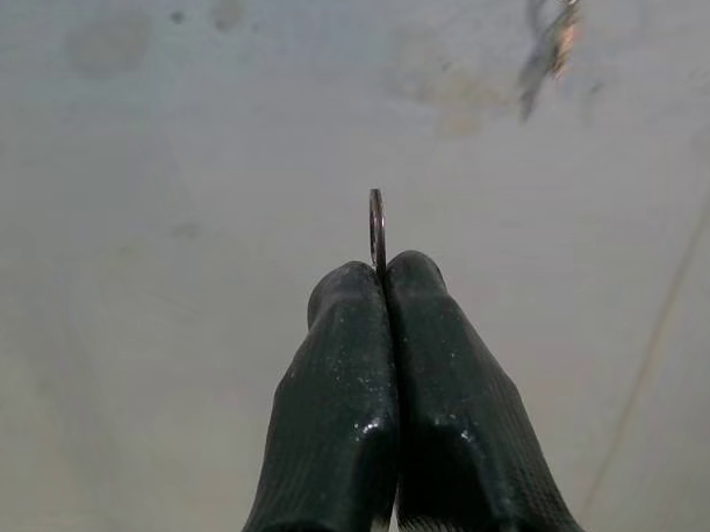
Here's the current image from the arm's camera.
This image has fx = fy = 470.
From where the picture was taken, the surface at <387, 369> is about 0.064 m away.
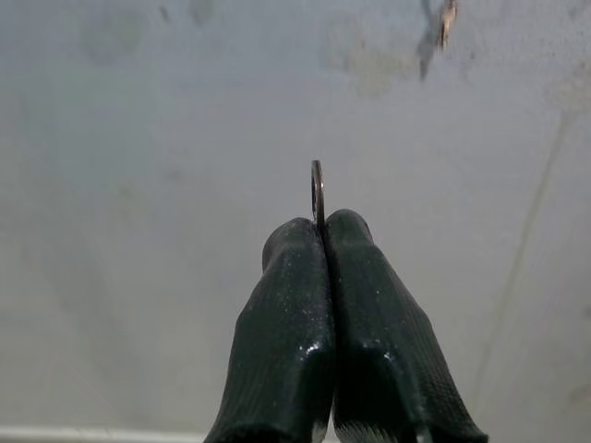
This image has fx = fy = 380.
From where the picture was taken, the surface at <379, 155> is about 0.448 m away.
